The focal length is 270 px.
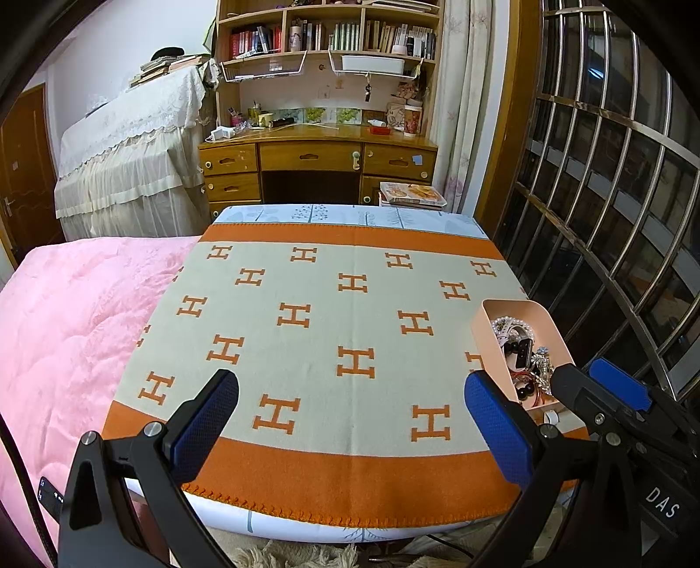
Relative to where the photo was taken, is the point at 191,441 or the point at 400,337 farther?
the point at 400,337

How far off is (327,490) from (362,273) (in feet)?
1.100

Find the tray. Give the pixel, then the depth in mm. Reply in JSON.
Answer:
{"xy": [480, 323], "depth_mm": 345}

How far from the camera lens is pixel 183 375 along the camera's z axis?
29.1cm

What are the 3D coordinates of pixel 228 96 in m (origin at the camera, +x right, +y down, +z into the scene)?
(-0.706, -1.177, 1.139)

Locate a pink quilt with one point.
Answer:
[75,332]

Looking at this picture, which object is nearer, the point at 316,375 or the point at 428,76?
the point at 316,375

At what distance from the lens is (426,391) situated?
0.979ft

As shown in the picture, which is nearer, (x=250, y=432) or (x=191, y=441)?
(x=191, y=441)

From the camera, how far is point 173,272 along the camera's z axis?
2.061ft

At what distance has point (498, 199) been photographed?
2.998 ft

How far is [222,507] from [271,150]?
1.302 m

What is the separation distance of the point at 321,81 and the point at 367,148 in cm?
70.1

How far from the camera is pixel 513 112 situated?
2.158 ft

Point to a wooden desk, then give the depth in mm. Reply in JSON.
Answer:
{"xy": [315, 153], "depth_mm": 1105}

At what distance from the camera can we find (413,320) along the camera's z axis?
380 millimetres

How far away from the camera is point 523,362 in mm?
302

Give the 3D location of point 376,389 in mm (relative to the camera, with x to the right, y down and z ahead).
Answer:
(32, 109, 300)

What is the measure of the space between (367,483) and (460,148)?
124.7 centimetres

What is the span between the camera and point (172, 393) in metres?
0.271
